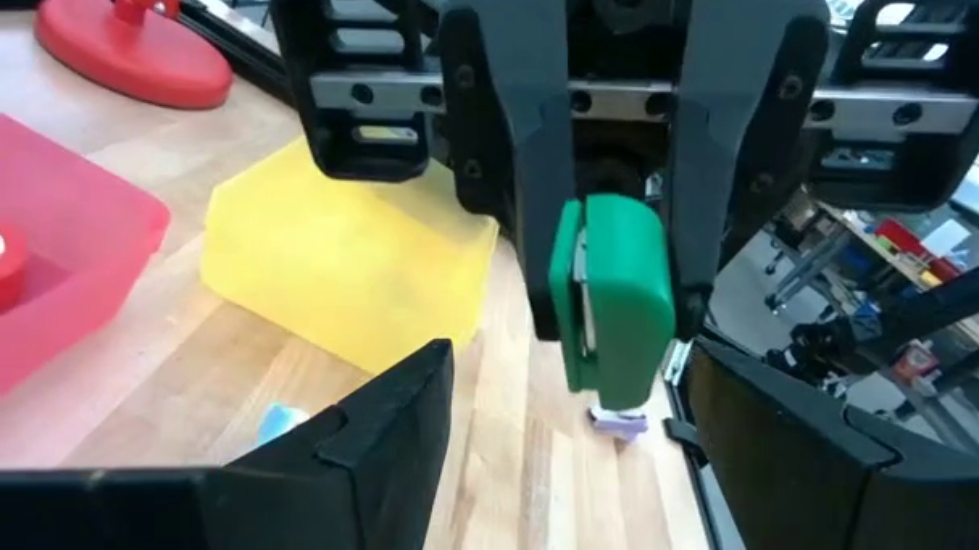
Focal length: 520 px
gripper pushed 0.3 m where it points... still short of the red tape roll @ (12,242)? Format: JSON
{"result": false}
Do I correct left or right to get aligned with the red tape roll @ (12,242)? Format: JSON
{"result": "left"}
